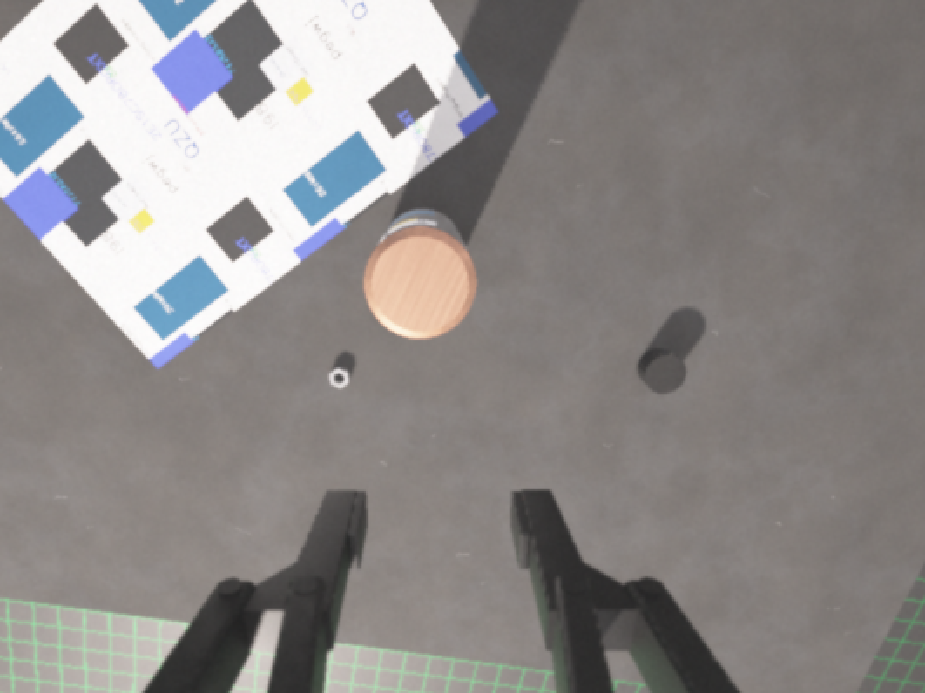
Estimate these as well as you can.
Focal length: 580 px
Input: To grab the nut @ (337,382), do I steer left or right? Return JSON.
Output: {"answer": "left"}
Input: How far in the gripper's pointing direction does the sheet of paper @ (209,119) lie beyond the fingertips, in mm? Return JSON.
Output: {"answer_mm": 275}
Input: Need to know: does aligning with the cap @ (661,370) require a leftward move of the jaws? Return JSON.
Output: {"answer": false}
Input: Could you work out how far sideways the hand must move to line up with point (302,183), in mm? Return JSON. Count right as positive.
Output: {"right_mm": -90}
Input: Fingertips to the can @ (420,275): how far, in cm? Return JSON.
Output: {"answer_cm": 14.2}
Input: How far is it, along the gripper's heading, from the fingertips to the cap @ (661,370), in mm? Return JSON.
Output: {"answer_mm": 252}
